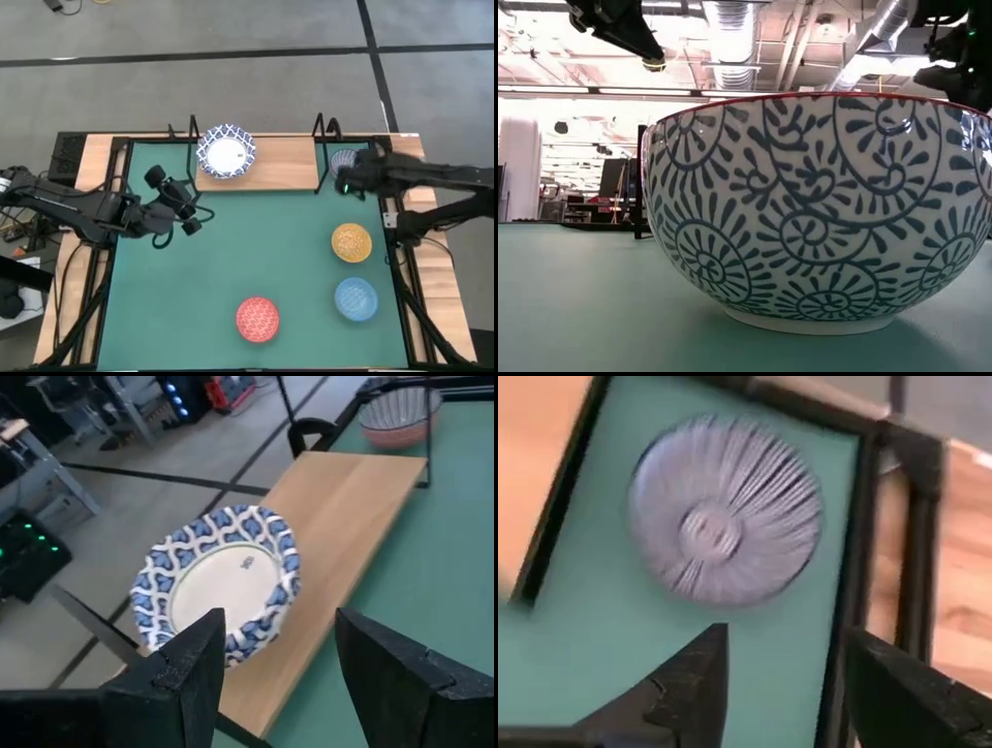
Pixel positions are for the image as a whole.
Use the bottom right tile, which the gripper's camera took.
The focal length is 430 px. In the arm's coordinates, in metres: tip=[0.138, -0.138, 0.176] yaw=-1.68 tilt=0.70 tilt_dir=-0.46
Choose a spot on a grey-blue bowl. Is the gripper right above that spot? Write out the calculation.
Grey-blue bowl: pixel (728, 510)
Going straight down, the gripper lands at: (681, 673)
Offset right in the picture ≈ 0.031 m
Offset up in the picture ≈ 0.123 m
Picture right, in the arm's axes = (cos(yaw), sin(yaw)) = (cos(-1.68), sin(-1.68)) = (-0.109, -0.994)
Picture up, in the arm's axes = (-sin(yaw), cos(yaw)) = (0.994, -0.109)
Move = offset right · picture right + offset up · picture up = 0.031 · (-0.109, -0.994) + 0.123 · (0.994, -0.109) = (0.119, -0.044) m
New position = tip + move = (0.138, -0.138) + (0.119, -0.044) = (0.257, -0.182) m
Distance to move = √(0.119² + (-0.044)²) = 0.127 m
Lined up (within 0.02 m)? 0.127 ≥ 0.02, so no
